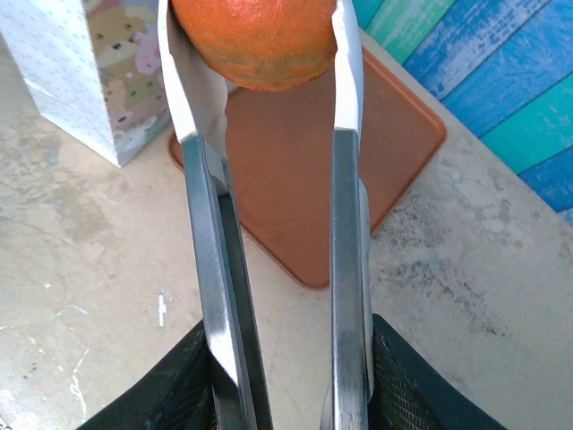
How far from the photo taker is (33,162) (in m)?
0.379

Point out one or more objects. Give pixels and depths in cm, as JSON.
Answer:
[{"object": "bread roll", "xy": [255, 30], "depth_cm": 10.9}]

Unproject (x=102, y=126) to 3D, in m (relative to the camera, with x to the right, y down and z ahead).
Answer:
(-0.179, -0.084, 0.338)

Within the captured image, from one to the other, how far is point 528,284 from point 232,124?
1.625ft

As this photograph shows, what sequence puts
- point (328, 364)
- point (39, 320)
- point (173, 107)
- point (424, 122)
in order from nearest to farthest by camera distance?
point (173, 107)
point (39, 320)
point (328, 364)
point (424, 122)

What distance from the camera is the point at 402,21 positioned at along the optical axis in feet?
1.930

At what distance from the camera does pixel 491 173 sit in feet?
1.928

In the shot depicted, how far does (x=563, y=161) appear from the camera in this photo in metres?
0.559

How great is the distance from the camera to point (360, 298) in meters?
0.080

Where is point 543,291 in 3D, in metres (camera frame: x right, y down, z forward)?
(0.390, 0.119, 0.528)

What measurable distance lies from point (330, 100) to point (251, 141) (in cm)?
15.1

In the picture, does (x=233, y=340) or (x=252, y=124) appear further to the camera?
(x=252, y=124)

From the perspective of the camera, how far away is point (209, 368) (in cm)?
7.8

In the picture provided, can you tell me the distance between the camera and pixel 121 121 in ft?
1.097

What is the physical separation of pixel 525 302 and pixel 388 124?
333mm

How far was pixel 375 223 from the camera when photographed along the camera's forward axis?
0.477 metres

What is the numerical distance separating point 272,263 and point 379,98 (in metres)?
0.328
